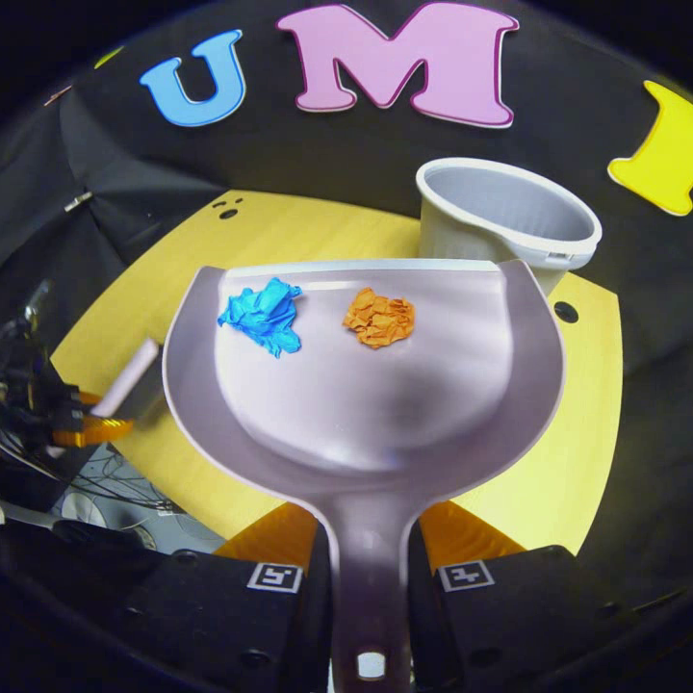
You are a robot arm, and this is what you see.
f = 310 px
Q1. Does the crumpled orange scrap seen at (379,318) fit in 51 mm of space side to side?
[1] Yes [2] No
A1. 1

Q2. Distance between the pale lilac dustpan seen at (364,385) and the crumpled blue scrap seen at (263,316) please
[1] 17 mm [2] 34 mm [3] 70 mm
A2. 3

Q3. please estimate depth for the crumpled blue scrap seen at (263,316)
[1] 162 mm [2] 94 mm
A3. 1

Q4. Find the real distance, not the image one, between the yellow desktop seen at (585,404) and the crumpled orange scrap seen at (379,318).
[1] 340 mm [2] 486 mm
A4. 1

